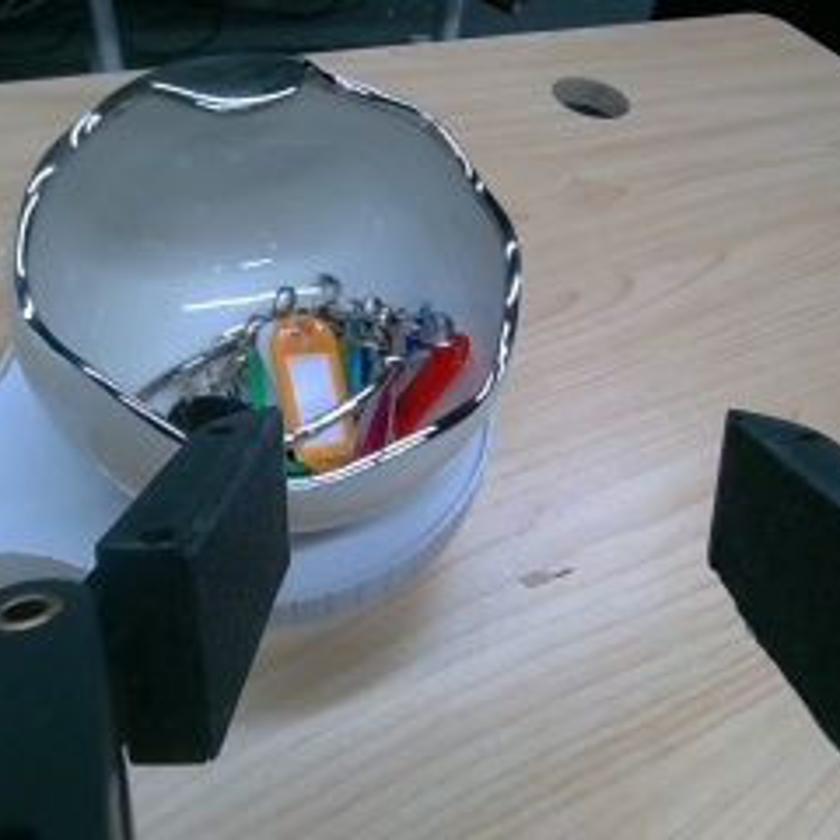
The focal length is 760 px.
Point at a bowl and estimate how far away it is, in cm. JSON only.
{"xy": [267, 243], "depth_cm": 26.0}
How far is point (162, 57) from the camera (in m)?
1.652
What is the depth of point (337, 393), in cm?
22.6
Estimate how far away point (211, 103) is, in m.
0.187
